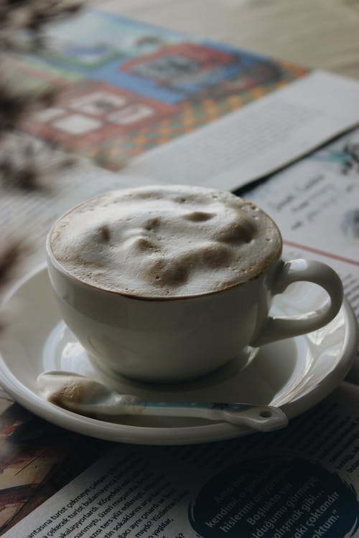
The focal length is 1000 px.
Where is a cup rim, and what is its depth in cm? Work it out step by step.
Position in the image: (151, 298)
Edges: (48, 257), (266, 272)
Apparent size = √((266 − 48)² + (272 − 257)²) = 219 px
Actual size ≈ 9.3 cm
Distance = focal length × actual size ÷ apparent size = 1000 × 9.3 ÷ 219 = 42.5 cm
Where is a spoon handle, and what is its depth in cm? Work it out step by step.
Position in the image: (221, 412)
Edges: (136, 404), (287, 419)
Apparent size = √((287 − 136)² + (419 − 404)²) = 152 px
Actual size ≈ 6.1 cm
Distance = focal length × actual size ÷ apparent size = 1000 × 6.1 ÷ 152 = 40.1 cm
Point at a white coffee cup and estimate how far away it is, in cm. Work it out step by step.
Position in the image: (187, 321)
Edges: (72, 329), (339, 305)
Apparent size = √((339 − 72)² + (329 − 305)²) = 268 px
Actual size ≈ 11.4 cm
Distance = focal length × actual size ÷ apparent size = 1000 × 11.4 ÷ 268 = 42.5 cm
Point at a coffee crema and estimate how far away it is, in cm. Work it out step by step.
Position in the image: (164, 241)
Edges: (50, 243), (281, 239)
Apparent size = √((281 − 50)² + (243 − 239)²) = 231 px
Actual size ≈ 10.0 cm
Distance = focal length × actual size ÷ apparent size = 1000 × 10.0 ÷ 231 = 43.3 cm
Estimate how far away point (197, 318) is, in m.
0.410
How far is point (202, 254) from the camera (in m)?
0.420
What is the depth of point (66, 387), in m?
0.425
